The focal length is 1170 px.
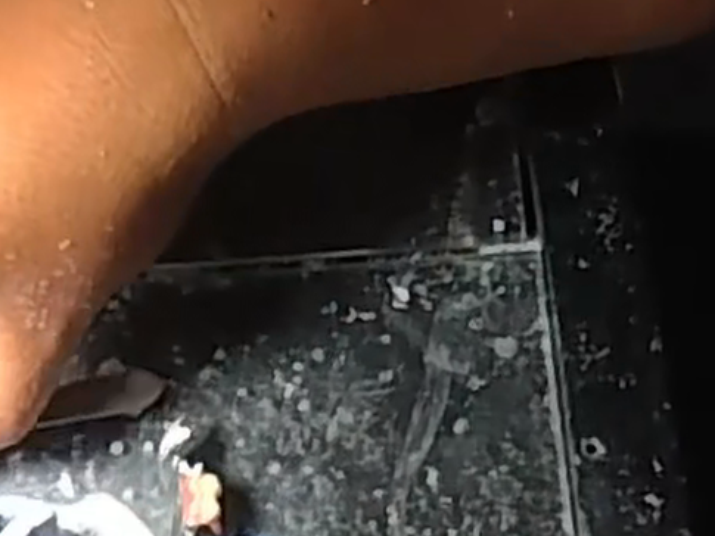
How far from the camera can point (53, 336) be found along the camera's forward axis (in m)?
0.305

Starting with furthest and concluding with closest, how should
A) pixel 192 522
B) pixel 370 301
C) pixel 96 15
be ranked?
pixel 370 301, pixel 192 522, pixel 96 15

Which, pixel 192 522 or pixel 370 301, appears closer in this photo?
pixel 192 522

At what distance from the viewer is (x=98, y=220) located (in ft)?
0.946

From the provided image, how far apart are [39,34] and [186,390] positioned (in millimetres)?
119

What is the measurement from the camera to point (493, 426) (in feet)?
1.118

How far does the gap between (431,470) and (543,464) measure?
32 mm

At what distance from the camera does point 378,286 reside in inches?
14.35

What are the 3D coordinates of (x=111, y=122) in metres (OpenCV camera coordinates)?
(-0.058, -0.034, 0.281)

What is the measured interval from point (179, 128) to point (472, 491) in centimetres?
13.1

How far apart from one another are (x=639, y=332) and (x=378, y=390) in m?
0.081

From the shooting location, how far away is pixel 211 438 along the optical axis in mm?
348

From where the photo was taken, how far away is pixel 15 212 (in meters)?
0.280

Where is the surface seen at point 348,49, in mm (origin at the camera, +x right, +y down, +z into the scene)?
(-2, -57, 309)

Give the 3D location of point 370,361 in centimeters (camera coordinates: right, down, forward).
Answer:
(0.4, 2.8, 35.4)

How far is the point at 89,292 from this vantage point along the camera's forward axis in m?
0.300

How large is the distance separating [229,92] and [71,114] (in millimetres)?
38

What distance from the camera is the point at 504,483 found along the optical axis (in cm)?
33.2

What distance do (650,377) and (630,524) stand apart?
0.045 metres

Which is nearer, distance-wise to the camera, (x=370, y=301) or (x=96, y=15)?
(x=96, y=15)

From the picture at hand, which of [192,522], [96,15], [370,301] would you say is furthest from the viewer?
[370,301]

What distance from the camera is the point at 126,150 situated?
283mm
